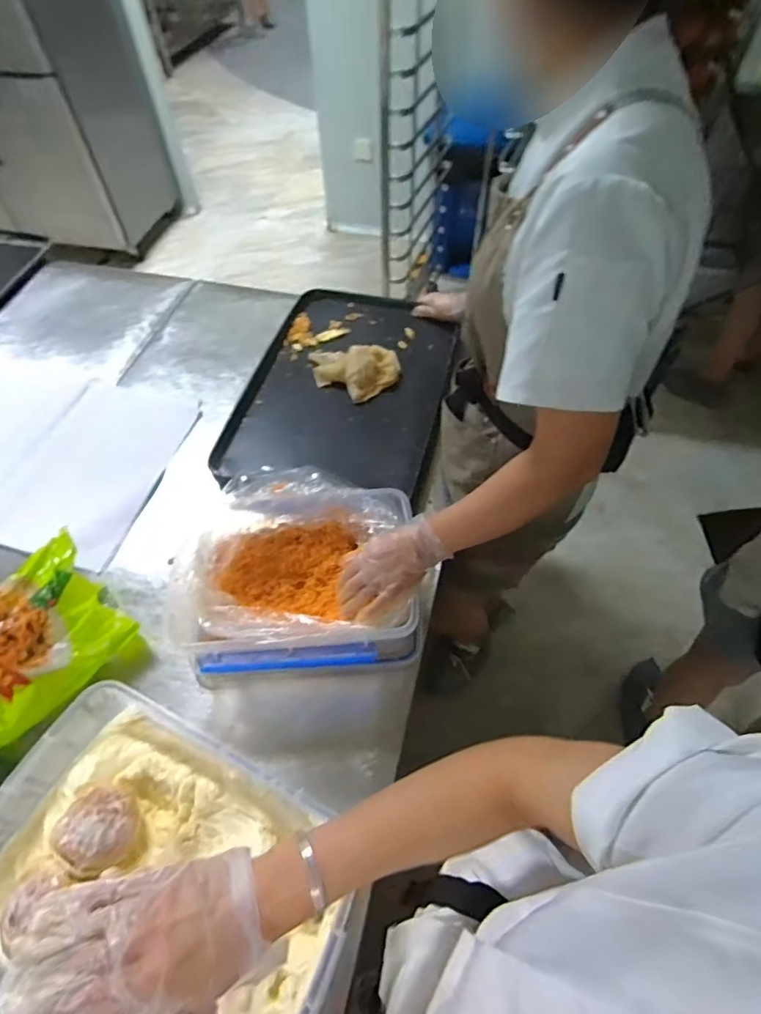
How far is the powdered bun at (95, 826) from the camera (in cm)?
58.9
